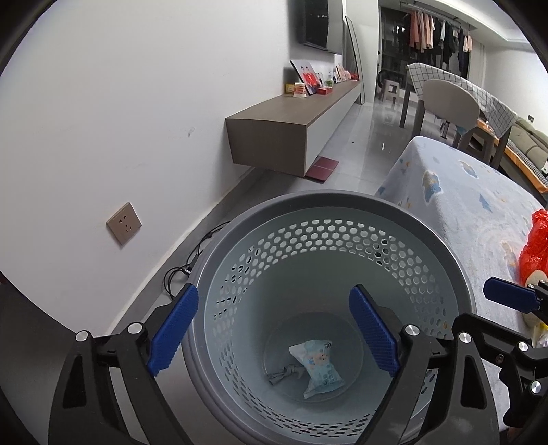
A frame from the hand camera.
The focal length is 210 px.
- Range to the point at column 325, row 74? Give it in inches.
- The depth is 51.4 inches.
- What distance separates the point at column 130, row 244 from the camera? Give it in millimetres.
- About 495 millimetres.
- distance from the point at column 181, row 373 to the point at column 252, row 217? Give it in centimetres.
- Roughly 50.5 centimetres.
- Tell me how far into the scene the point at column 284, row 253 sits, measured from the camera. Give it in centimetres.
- That's 27.5 centimetres.
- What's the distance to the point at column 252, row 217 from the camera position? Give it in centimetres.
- About 21.5 centimetres from the camera.
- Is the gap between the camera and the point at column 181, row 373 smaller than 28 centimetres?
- no
